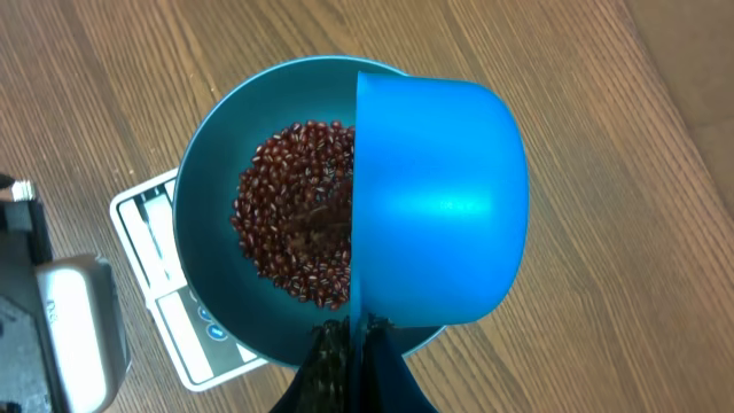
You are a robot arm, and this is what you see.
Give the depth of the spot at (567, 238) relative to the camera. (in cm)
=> 32.0 cm
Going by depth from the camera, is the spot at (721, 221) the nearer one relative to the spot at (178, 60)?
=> No
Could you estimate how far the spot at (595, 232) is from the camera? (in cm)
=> 32.3 cm
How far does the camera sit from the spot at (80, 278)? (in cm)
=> 9.2 cm
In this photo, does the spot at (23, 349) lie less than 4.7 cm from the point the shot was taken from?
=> No
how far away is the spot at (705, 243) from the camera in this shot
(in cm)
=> 33.5 cm
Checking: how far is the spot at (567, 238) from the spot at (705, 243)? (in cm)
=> 13.7 cm
